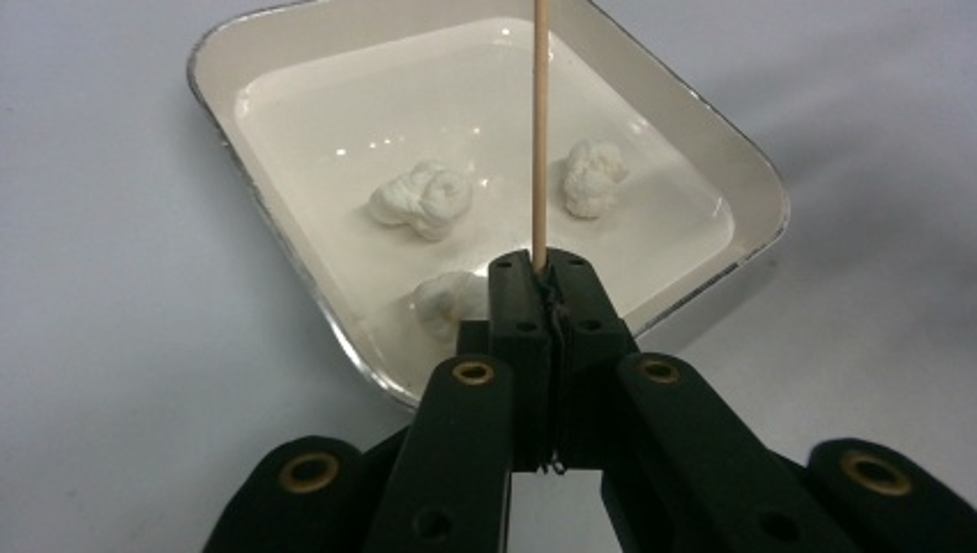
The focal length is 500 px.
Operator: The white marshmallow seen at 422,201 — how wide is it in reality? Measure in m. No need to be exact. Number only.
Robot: 0.02
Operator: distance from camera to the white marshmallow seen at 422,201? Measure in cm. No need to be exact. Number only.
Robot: 15
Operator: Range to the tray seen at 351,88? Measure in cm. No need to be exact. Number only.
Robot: 18
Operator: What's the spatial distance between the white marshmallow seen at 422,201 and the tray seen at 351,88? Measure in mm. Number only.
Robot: 59
